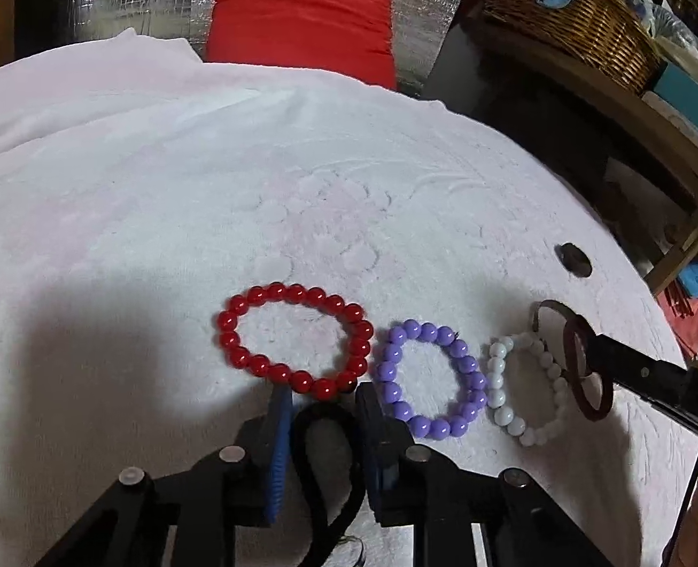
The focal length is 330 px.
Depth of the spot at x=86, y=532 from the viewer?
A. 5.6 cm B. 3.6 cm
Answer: B
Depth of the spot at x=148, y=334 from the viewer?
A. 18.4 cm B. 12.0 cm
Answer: B
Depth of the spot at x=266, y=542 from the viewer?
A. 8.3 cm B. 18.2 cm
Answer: A
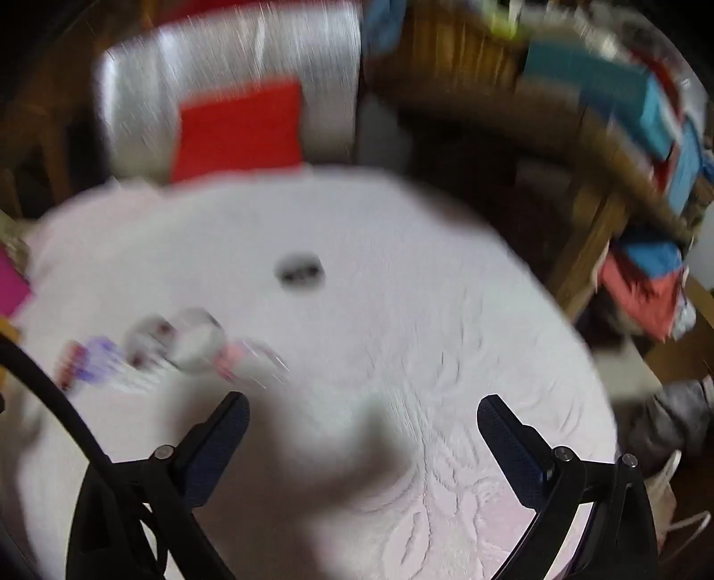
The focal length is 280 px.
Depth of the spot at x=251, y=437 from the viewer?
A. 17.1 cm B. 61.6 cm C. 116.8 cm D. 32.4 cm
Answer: A
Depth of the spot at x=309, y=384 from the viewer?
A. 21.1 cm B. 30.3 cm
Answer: A
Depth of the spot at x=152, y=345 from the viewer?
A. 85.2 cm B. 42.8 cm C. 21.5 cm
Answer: C
